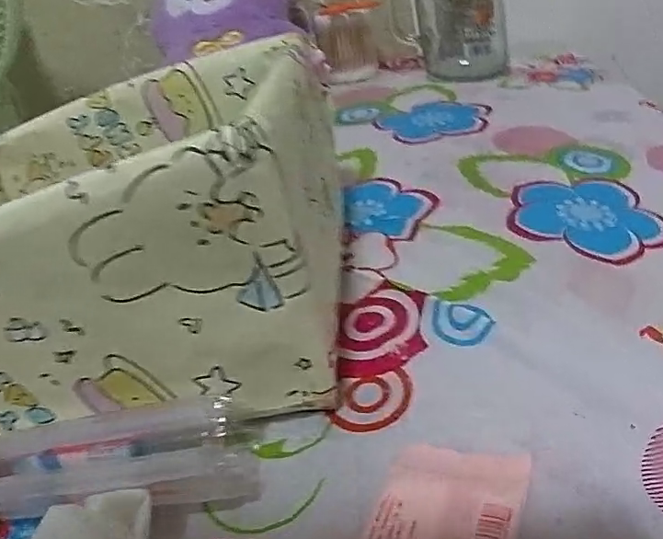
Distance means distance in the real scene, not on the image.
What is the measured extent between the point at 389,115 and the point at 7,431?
0.336 meters

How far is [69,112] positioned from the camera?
10.47 inches

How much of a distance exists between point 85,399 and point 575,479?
0.504 ft

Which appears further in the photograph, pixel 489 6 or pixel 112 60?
pixel 112 60

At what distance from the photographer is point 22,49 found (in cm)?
57.3

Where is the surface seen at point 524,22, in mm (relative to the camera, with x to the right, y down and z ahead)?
(201, -290, 571)

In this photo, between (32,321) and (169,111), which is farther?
(169,111)

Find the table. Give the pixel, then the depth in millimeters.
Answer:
[587,376], 168 millimeters

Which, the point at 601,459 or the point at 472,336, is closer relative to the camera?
the point at 601,459

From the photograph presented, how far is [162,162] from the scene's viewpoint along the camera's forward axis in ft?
0.430

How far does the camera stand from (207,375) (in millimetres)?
165

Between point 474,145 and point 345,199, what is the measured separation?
9.3 centimetres

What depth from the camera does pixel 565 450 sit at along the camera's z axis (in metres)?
0.147

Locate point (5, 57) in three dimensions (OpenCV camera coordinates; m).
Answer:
(-0.279, -0.201, 0.409)

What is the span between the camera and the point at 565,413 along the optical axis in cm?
15.8

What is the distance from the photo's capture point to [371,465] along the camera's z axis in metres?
0.159

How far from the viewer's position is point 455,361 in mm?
188

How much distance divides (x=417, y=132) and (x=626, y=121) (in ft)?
0.476
